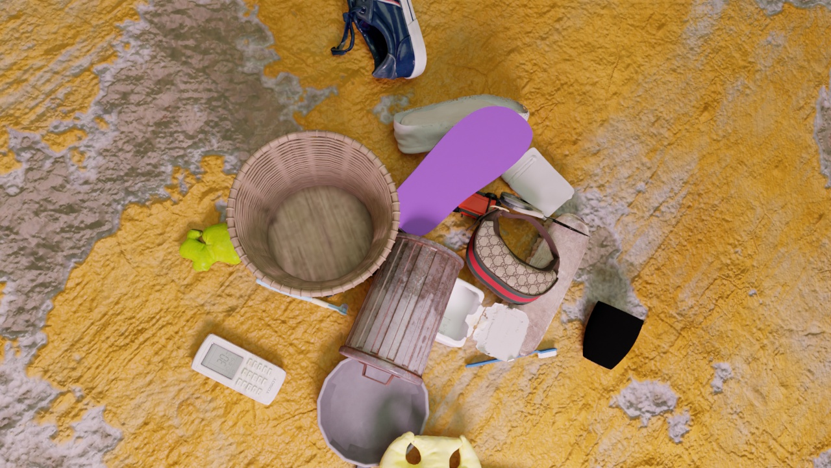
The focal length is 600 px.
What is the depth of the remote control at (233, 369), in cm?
91.9
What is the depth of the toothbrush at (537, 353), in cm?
102.1
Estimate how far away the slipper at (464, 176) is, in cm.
95.3
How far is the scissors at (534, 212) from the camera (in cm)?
101.7
